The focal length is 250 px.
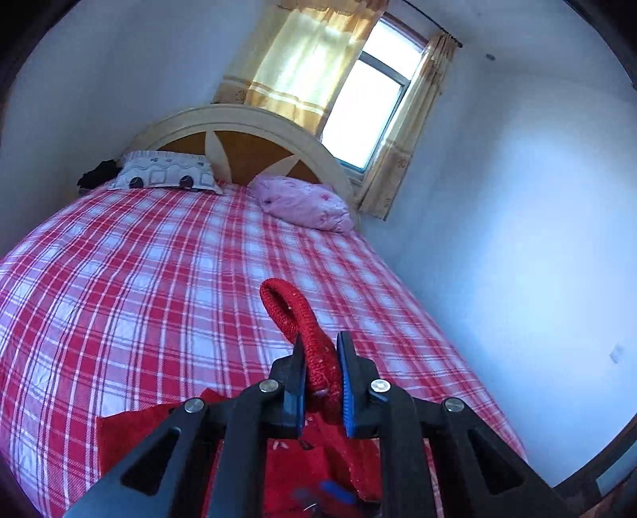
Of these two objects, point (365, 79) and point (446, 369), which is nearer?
point (446, 369)

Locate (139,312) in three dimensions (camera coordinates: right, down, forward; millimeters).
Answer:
(-373, 81, 399)

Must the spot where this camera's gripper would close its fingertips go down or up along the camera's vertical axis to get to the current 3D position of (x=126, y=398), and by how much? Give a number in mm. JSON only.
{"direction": "down", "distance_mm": 162}

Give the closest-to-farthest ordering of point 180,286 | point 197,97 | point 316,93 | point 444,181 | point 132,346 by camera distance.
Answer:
point 132,346 → point 180,286 → point 197,97 → point 316,93 → point 444,181

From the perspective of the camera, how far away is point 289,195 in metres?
1.27

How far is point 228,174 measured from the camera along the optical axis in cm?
146.7

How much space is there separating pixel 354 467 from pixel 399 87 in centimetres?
225.3

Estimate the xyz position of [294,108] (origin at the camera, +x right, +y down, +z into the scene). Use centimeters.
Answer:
(-17.6, -111.3, 137.8)

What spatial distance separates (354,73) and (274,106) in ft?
2.22

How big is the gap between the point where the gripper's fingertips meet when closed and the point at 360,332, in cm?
57.9

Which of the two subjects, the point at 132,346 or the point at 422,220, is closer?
the point at 132,346

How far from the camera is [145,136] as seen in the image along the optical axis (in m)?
1.13

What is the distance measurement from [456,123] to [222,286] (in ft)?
7.49

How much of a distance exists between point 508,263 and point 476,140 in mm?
1100

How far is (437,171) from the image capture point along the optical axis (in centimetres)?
189.1

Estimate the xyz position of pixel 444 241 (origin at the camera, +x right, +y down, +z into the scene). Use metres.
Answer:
(1.033, -0.263, 1.824)

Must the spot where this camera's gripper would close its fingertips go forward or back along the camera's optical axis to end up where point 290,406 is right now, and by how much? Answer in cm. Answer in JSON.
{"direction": "back", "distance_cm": 6.1}

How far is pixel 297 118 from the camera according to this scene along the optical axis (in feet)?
4.67

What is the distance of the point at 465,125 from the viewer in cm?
161.6

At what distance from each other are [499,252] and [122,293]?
1935 mm

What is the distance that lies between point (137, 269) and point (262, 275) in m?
0.38

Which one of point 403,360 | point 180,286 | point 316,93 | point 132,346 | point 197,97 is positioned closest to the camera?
point 132,346

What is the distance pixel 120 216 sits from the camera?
2.107 ft

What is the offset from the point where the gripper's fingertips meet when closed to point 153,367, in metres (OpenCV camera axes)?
(-0.288, 0.128, 0.197)

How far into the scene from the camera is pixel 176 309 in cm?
46.2

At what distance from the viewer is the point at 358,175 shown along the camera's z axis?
1.77m

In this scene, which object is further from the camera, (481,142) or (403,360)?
(481,142)
